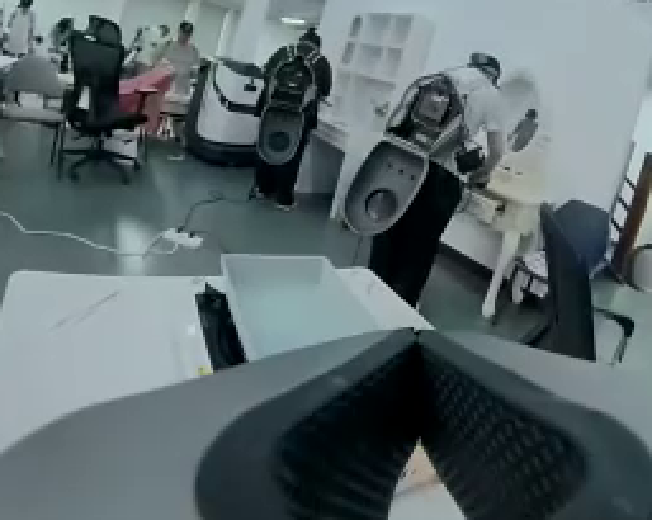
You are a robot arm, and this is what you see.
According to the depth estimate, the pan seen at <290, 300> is 0.6 m from the camera.
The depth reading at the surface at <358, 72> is 3.2 m.
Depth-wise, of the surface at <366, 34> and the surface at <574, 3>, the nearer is the surface at <574, 3>.
